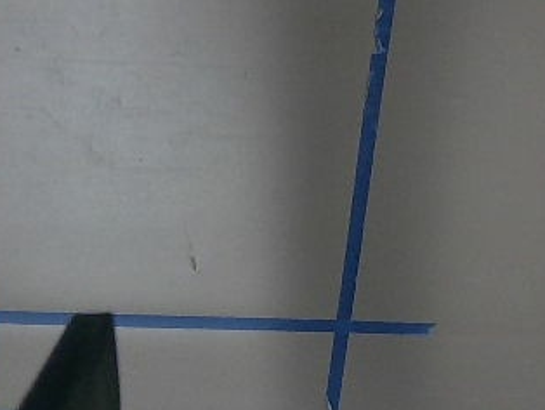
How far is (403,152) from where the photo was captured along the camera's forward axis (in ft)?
1.642

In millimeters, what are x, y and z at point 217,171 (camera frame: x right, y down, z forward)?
(-33, -21, 498)

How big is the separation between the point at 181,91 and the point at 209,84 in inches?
0.66

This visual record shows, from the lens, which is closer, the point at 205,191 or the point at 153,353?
the point at 205,191

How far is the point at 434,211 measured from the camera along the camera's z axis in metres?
0.520

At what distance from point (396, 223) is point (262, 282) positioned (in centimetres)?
9.5

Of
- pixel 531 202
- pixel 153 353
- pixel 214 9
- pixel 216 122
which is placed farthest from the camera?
pixel 153 353

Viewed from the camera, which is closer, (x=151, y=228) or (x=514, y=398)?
(x=151, y=228)

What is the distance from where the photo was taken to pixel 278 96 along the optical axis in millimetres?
480

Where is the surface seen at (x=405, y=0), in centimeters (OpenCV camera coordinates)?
(7.7, -11.8, 45.8)

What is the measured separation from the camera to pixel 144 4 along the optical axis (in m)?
0.451

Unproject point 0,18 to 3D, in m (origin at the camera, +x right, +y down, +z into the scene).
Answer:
(-0.151, -0.104, 0.450)

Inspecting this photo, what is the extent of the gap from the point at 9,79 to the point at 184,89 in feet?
0.327

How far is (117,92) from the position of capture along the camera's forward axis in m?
0.473

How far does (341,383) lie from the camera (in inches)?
22.67

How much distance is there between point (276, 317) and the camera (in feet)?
1.800

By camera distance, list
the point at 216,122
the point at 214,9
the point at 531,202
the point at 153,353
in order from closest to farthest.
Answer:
the point at 214,9
the point at 216,122
the point at 531,202
the point at 153,353

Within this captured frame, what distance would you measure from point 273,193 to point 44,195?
5.48 inches

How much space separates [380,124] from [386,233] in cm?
7.6

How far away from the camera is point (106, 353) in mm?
139

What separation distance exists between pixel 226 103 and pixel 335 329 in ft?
0.581

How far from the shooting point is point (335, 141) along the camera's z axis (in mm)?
495

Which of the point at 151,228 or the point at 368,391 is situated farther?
the point at 368,391
